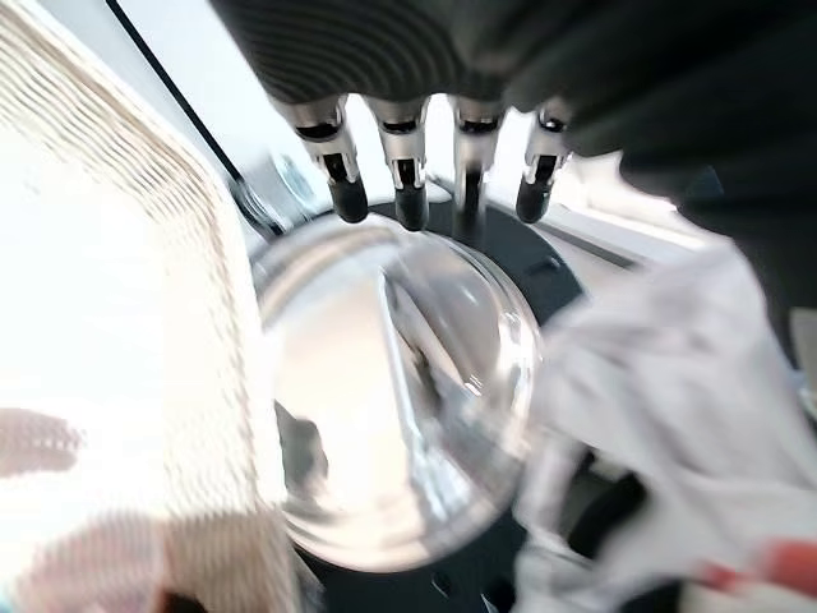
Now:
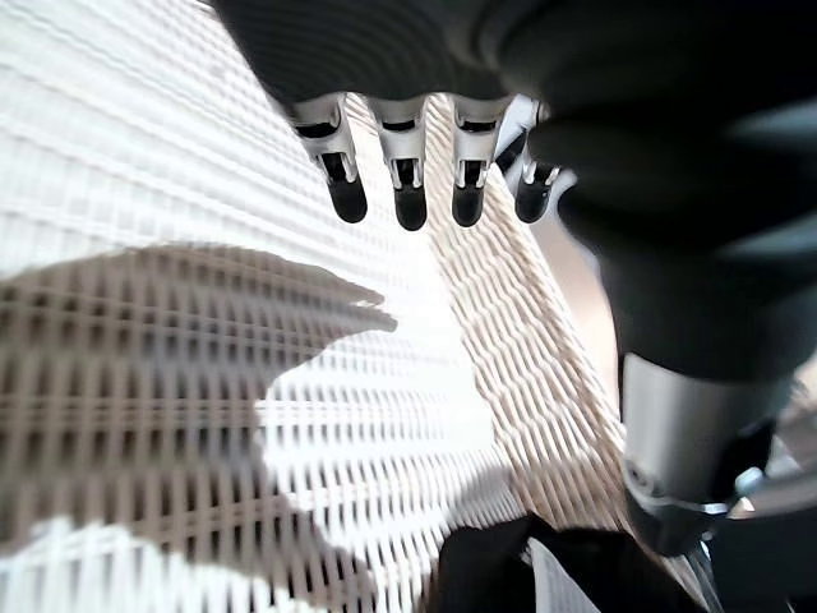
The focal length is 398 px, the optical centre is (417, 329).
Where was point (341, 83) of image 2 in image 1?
on the gripper
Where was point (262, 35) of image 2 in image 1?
on the gripper
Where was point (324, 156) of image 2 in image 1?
on the gripper
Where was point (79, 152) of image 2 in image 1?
out of view
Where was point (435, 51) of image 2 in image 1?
on the gripper
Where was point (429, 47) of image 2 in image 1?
on the gripper
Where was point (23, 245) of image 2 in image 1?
out of view
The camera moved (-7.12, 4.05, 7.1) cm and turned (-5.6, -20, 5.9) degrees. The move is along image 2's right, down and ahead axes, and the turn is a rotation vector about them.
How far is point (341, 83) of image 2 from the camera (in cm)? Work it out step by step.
Same point in image 1: it moves with the camera, so can't triangulate
Depth ~ 7.5 cm
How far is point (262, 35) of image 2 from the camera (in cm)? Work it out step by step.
Same point in image 1: it moves with the camera, so can't triangulate
Depth ~ 6.7 cm
